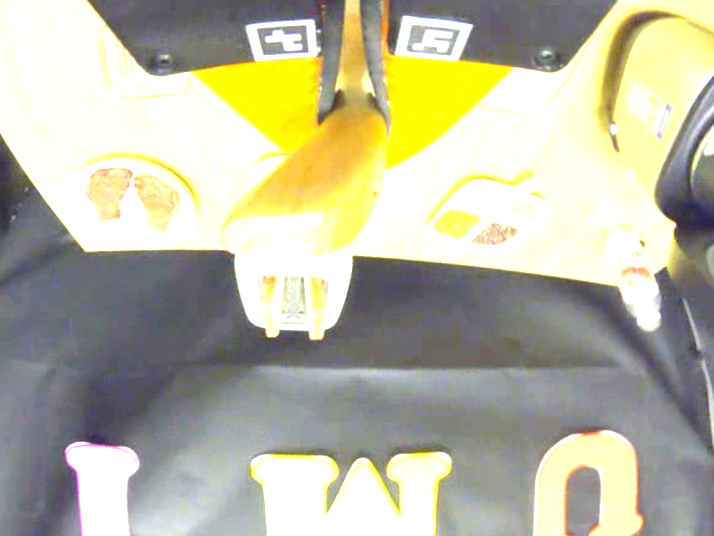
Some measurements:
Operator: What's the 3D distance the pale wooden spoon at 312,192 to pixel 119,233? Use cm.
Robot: 59.5cm
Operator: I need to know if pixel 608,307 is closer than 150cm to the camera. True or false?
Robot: true
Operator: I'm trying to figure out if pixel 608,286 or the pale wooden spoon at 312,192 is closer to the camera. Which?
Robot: the pale wooden spoon at 312,192
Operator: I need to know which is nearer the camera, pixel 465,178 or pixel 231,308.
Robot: pixel 465,178
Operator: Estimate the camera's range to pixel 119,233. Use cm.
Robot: 55.0cm
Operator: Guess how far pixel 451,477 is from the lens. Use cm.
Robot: 59.8cm
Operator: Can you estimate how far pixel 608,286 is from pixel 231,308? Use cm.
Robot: 84.3cm
